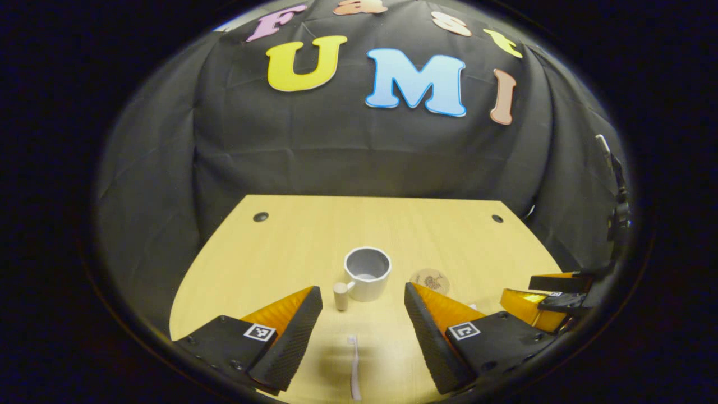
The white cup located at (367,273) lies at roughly 363 millimeters from the camera.
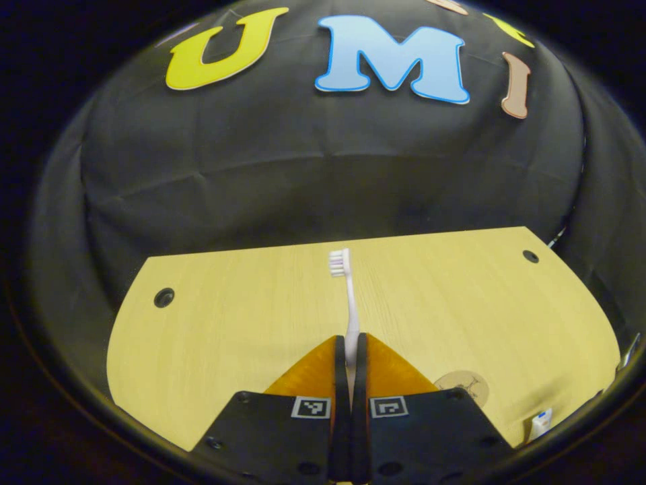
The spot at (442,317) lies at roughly 316 millimeters from the camera.
